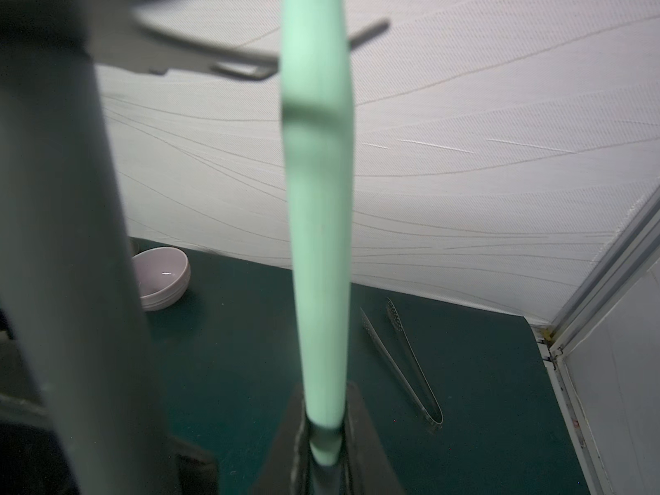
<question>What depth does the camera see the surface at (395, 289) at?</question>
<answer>21.3 in</answer>
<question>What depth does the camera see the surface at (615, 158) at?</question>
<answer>12.9 in</answer>
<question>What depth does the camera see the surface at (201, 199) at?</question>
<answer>20.7 in</answer>
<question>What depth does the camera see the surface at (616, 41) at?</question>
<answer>10.8 in</answer>
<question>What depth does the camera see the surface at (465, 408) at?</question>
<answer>15.5 in</answer>
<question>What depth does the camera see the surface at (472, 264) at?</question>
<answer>18.3 in</answer>
